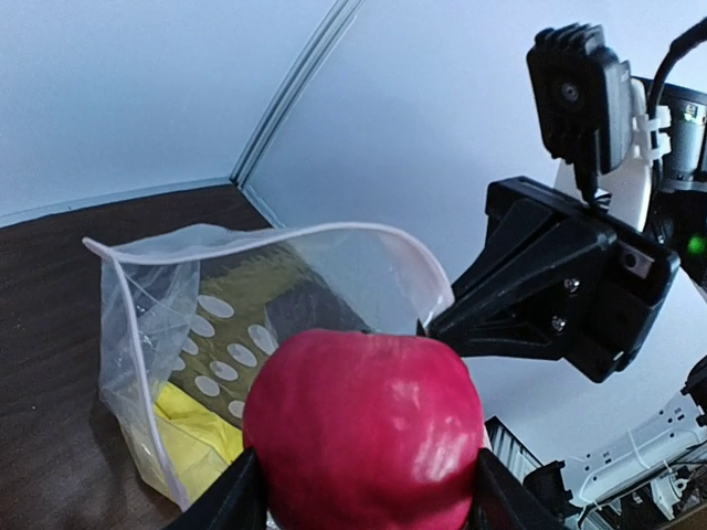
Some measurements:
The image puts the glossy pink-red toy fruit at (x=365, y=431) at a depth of 0.077 metres.
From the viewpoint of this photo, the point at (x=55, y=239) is 0.357 metres away.
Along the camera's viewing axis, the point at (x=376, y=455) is 0.075 metres out.
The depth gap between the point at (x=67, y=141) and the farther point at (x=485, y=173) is 0.195 metres.
